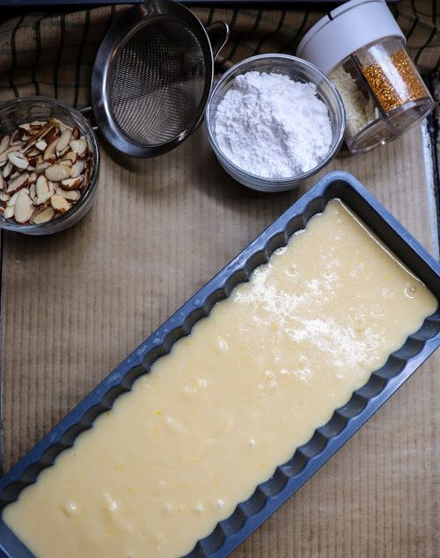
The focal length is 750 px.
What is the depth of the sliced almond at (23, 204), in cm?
48.0
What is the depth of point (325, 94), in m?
0.49
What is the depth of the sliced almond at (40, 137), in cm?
48.9
